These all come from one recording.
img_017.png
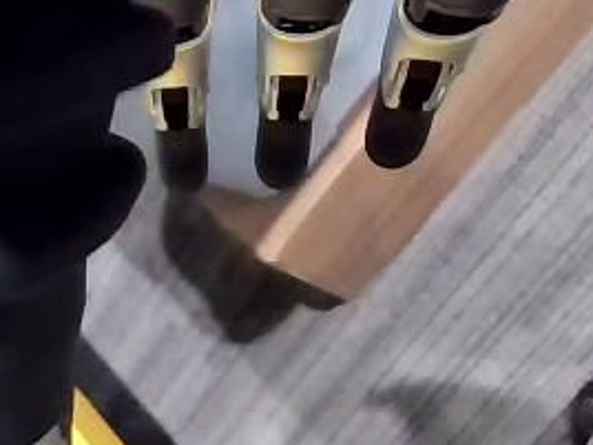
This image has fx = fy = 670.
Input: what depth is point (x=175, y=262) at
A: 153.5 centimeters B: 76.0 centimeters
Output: B
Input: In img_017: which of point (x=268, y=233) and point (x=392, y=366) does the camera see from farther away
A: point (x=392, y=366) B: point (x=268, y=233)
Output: A
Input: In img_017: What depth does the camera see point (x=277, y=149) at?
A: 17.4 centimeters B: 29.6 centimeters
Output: A
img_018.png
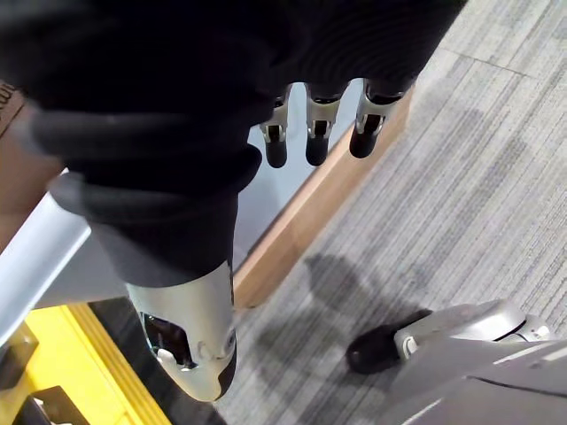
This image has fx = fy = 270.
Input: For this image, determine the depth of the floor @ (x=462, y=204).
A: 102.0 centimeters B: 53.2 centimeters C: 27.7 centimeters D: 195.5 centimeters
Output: B
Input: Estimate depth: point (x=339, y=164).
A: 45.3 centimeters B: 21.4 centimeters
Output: A
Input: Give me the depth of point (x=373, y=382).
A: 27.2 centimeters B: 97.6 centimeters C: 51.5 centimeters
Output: C
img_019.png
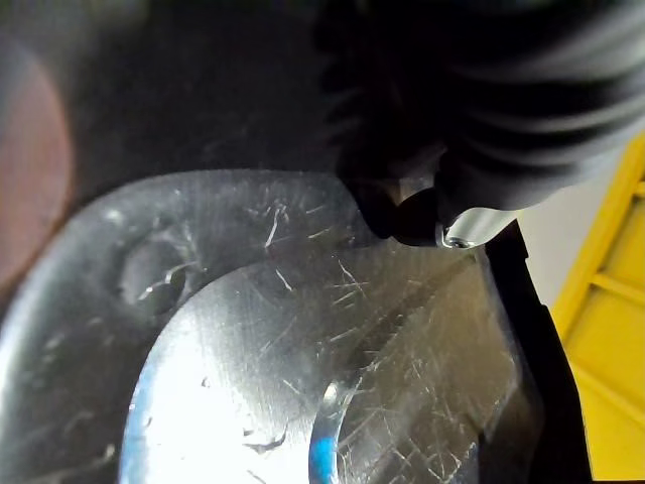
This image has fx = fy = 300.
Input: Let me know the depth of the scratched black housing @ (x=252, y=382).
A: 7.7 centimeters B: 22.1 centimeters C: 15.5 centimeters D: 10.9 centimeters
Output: A
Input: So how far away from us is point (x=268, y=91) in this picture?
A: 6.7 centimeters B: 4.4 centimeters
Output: A
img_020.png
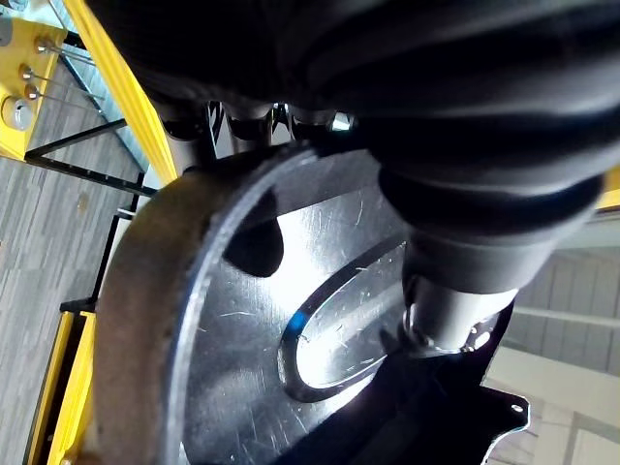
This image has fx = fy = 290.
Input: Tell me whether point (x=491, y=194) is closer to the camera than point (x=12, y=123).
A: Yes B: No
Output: A
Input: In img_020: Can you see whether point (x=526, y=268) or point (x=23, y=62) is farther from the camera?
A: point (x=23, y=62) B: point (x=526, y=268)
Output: A
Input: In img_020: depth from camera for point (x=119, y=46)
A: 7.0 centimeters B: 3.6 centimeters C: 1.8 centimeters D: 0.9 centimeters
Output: A
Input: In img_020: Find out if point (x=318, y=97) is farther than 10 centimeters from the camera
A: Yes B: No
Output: B
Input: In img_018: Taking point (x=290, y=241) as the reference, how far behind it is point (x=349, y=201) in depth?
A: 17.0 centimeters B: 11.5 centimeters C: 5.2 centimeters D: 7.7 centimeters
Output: B
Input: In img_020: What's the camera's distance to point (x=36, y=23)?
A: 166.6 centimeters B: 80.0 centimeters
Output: B
